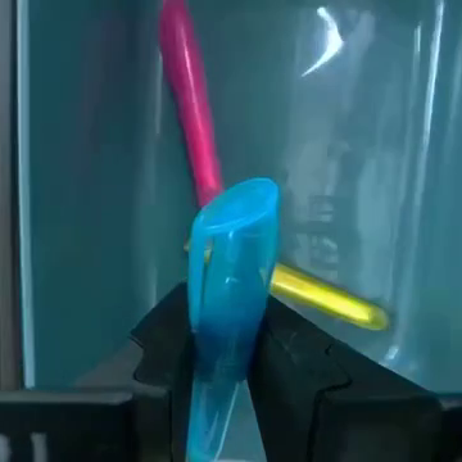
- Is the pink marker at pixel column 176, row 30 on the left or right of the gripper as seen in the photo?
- Left, as far as I can tell.
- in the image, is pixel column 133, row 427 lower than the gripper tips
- Yes.
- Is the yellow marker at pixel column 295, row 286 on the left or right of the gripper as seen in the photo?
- Right, as far as I can tell.
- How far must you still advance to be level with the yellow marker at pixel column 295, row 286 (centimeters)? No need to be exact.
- 6 centimeters or so.
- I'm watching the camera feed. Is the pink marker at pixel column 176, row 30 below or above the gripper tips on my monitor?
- The pink marker at pixel column 176, row 30 appears above the gripper tips in the picture.
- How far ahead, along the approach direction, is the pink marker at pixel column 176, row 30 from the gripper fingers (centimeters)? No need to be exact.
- The pink marker at pixel column 176, row 30: 8 centimeters.
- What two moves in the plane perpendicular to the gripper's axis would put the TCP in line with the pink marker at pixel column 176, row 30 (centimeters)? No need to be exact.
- To center the pink marker at pixel column 176, row 30 on the tool axis, the gripper moves 1 centimeter to the left and 8 centimeters up.
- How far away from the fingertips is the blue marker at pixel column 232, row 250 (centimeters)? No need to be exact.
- I estimate 5 centimeters.
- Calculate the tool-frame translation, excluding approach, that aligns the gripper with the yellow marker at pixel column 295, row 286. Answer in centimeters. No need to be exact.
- Move the gripper 3 centimeters to the right and 2 centimeters down.
